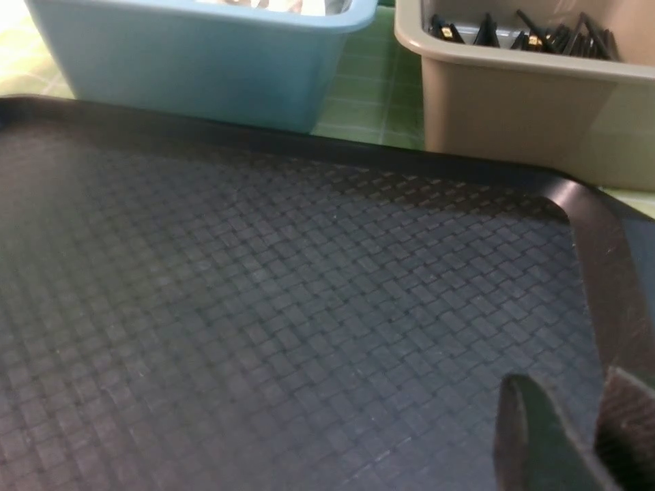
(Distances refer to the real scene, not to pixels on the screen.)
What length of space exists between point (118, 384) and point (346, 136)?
0.768 feet

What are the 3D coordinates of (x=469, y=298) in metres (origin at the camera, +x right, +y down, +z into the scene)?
(0.071, 0.027, 0.308)

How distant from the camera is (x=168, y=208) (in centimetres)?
35.2

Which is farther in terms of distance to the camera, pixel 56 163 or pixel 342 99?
pixel 342 99

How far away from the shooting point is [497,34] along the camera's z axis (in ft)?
1.82

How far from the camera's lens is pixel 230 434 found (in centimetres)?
24.4

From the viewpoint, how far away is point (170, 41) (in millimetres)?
364

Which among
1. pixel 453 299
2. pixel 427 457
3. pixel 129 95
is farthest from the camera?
pixel 129 95

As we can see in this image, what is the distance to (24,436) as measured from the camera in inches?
9.54

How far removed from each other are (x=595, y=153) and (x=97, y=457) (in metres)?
0.31

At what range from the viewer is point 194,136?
0.40 m

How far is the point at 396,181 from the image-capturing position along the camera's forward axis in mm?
384

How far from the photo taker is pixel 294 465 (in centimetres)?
23.5

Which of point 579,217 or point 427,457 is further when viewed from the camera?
point 579,217

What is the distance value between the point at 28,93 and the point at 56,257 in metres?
0.18

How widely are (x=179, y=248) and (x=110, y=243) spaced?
0.04 meters

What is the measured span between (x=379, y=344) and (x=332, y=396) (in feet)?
0.12

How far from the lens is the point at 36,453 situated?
9.35 inches

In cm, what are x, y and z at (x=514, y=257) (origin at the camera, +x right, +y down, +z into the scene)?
(10.2, 0.7, 33.5)

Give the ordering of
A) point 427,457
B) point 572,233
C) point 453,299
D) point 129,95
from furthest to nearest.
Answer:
point 129,95
point 572,233
point 453,299
point 427,457

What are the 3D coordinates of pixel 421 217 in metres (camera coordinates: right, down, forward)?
(0.055, -0.016, 0.357)

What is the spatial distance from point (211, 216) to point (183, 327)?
0.08 metres

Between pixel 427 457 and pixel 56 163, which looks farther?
pixel 56 163
